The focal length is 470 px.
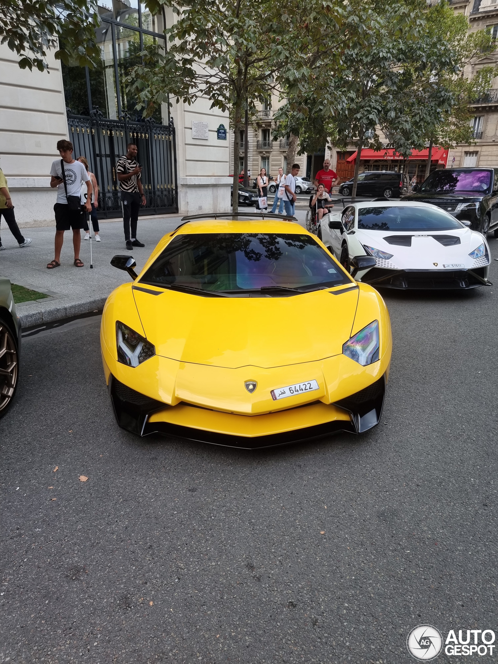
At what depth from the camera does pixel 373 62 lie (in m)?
14.8

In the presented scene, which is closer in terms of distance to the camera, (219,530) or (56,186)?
(219,530)

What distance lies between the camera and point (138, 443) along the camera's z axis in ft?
9.81

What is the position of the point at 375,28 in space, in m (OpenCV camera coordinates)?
(2.38, -5.68, 8.70)

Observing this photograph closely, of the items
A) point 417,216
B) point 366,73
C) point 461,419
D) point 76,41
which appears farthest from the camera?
point 366,73

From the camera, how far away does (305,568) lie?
6.73ft

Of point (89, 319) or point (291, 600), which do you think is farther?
point (89, 319)

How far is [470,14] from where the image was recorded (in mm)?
40469

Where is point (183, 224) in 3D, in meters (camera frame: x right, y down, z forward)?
(-0.64, -1.04, 4.53)

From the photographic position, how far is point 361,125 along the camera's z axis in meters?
15.7

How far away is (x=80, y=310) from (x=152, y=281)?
8.67 ft

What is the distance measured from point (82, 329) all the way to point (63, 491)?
10.1 feet

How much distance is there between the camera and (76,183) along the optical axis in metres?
7.33

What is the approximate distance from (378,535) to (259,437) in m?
0.78

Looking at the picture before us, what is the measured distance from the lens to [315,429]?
2.70 m

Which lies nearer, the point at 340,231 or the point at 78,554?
the point at 78,554

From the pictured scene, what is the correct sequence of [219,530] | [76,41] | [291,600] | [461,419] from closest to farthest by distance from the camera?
[291,600]
[219,530]
[461,419]
[76,41]

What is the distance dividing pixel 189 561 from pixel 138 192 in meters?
8.62

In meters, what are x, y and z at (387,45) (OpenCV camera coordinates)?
(4.25, -8.77, 14.23)

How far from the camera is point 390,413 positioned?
11.3 feet

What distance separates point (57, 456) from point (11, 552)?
0.81m

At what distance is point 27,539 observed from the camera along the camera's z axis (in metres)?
2.20

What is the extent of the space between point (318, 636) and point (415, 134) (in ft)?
59.1
